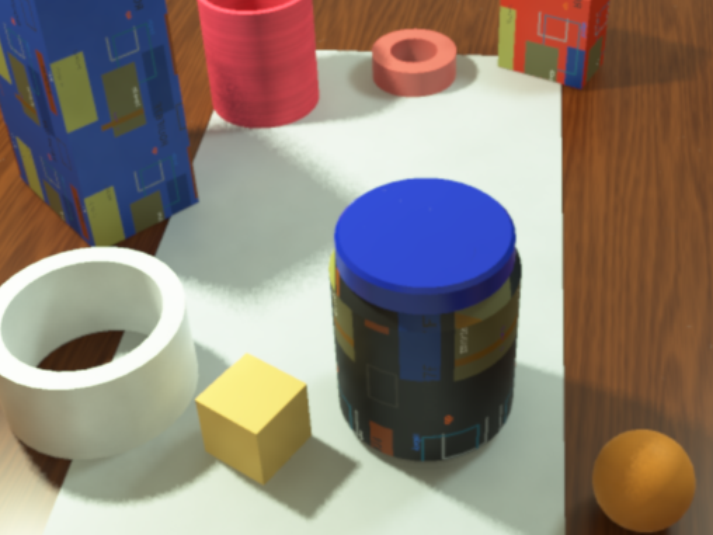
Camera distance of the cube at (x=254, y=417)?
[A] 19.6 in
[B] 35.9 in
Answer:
A
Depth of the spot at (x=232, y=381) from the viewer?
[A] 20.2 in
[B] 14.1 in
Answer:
A
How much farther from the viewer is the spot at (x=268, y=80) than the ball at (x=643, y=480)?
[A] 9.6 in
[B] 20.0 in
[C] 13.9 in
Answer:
A
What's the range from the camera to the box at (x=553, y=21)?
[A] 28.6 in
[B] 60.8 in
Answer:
A
